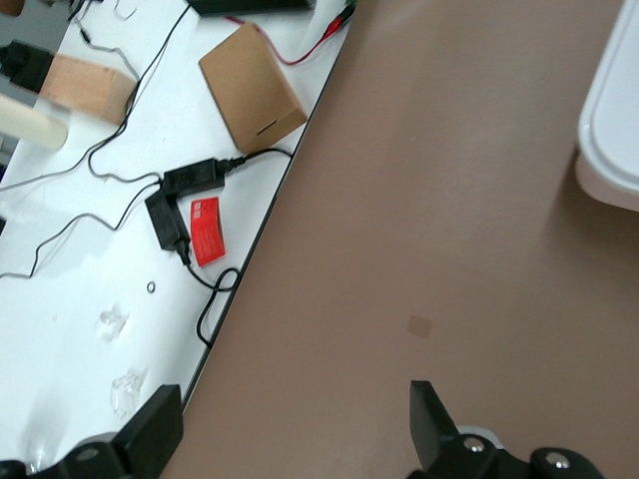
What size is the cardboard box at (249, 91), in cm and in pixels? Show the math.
True size ≈ 20.0 cm
Edge pixels: (223, 40), (276, 141)
Size in pixels = sqrt((276 - 223)^2 + (141 - 40)^2) = 114 px
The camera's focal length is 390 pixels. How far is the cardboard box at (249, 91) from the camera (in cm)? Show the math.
Distance from the camera = focal length * true size / size in pixels = 390 * 20.0 / 114 = 68.4 cm
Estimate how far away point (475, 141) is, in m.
0.53
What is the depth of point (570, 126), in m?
0.49
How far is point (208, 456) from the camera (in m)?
0.60
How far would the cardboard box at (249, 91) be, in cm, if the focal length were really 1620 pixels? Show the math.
Distance from the camera = focal length * true size / size in pixels = 1620 * 20.0 / 114 = 284.2 cm
